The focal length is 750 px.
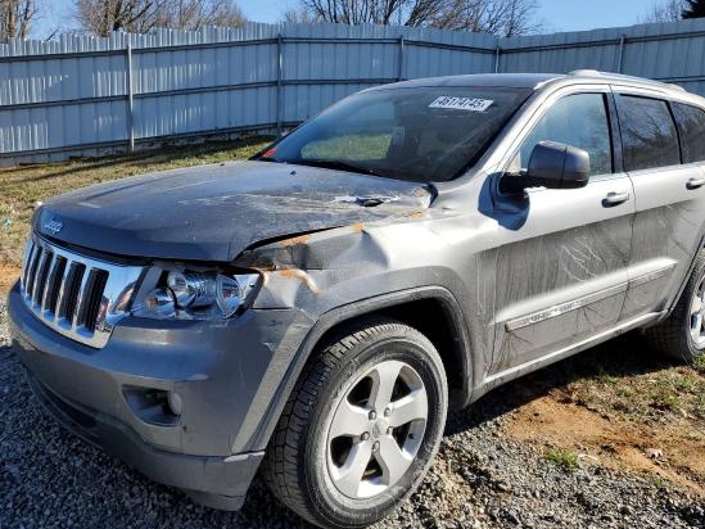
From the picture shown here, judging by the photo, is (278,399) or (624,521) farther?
(624,521)

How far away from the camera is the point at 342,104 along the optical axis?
4.62m

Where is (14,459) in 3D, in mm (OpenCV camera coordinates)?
(-1484, 856, 3296)

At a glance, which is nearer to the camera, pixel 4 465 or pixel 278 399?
pixel 278 399

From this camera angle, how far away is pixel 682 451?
3736 millimetres

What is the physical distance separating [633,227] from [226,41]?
12.2 m

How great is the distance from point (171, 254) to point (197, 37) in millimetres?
13002

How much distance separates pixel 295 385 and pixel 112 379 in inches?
24.3

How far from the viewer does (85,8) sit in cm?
3661

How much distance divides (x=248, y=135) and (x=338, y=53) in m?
2.52

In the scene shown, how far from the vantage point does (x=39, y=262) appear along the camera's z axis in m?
3.12

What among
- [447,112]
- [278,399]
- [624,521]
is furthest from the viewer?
[447,112]

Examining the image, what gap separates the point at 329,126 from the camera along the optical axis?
4295 millimetres

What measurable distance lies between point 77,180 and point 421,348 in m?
10.5

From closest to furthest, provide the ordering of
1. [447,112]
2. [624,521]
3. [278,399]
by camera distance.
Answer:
[278,399] < [624,521] < [447,112]

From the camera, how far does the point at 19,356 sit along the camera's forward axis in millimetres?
3141

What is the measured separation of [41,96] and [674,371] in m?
12.4

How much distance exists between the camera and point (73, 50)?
45.1 feet

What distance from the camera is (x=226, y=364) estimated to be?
242 centimetres

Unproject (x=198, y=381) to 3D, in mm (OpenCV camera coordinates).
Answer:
(-494, 377, 2397)

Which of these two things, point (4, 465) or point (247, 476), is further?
point (4, 465)

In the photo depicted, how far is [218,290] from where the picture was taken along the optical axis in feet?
8.20

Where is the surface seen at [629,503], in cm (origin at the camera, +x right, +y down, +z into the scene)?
(119, 103, 315)
